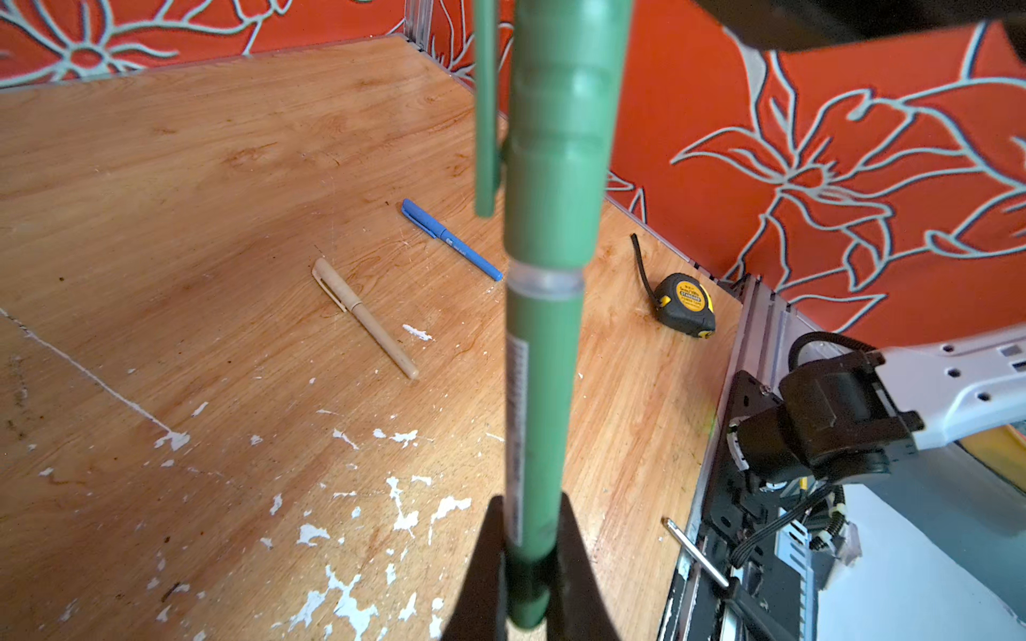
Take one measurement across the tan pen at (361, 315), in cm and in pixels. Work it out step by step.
Actual size ≈ 13.7 cm
Edge pixels: (315, 263), (417, 377)
Apparent size = √((417 - 315)² + (377 - 263)²) = 153 px
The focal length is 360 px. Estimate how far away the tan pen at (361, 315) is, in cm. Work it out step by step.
Depth = focal length × actual size / apparent size = 360 × 13.7 / 153 = 32.2 cm
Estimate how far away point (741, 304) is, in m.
0.554
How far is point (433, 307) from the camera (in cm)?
35.7
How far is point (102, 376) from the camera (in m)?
0.242
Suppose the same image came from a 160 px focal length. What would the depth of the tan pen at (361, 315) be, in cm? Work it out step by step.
Depth = focal length × actual size / apparent size = 160 × 13.7 / 153 = 14.3 cm
